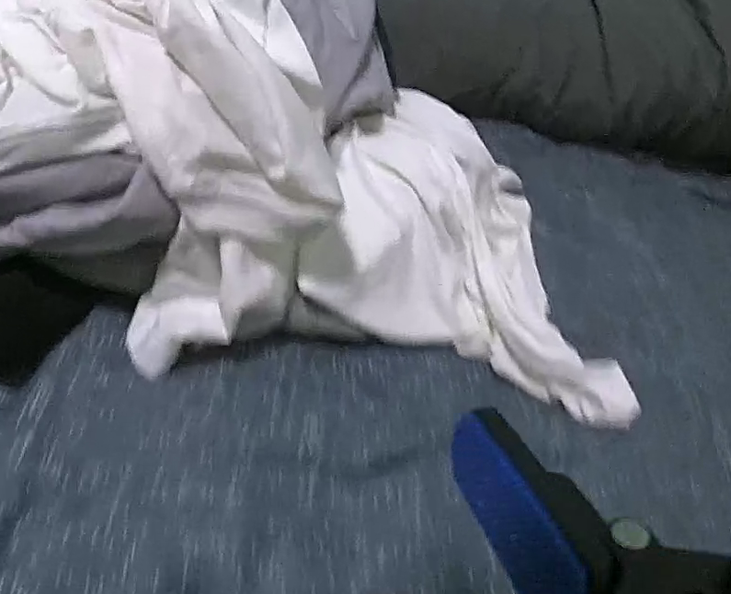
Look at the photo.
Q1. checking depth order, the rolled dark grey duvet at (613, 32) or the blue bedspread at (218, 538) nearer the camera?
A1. the blue bedspread

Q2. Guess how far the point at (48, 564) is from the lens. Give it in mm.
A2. 198mm

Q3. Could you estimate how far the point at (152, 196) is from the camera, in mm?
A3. 249mm

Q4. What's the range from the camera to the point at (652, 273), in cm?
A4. 42cm

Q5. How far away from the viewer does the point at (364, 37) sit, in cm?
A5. 36cm

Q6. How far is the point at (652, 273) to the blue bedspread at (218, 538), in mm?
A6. 373mm

